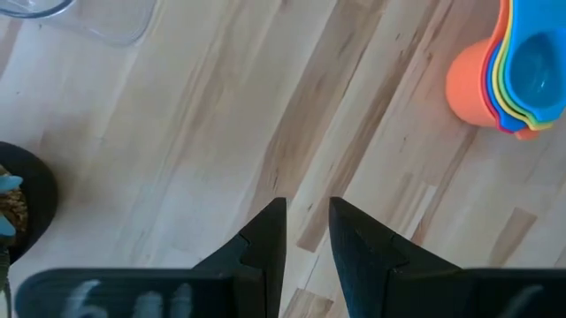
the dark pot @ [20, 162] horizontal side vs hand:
Left.
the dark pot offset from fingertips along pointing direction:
10.0 centimetres.
